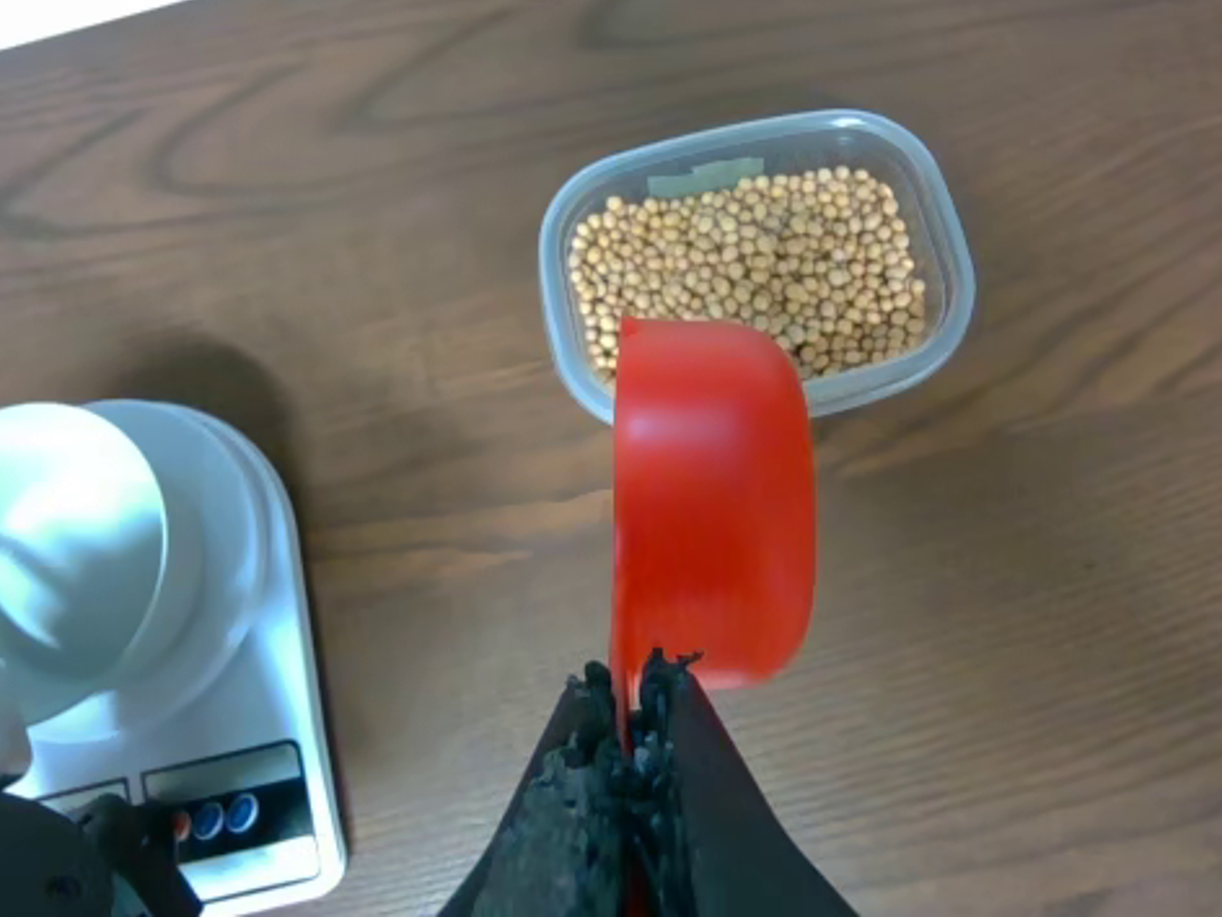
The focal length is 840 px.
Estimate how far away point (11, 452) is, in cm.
32.6
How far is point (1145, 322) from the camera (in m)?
0.379
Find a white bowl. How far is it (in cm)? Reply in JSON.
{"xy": [32, 555], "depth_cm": 34.7}
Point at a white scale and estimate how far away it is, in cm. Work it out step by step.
Pixel: (198, 739)
Edge pixels: (176, 835), (255, 446)
Apparent size = √((255 - 176)² + (835 - 446)²) = 397 px
True size ≈ 16.2 cm
Distance = focal length × true size / apparent size = 840 × 16.2 / 397 = 34.3 cm
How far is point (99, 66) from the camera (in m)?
0.457
